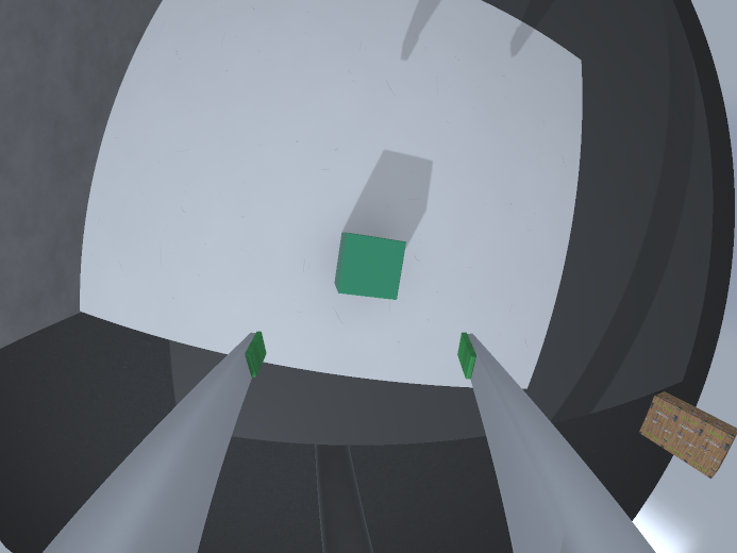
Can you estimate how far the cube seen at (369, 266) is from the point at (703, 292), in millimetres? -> 694
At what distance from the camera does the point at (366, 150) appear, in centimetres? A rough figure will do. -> 22
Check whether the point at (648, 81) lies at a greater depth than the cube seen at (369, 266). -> Yes
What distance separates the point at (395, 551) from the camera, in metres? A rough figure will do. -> 1.36
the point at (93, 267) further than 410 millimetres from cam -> No
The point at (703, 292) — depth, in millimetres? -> 362
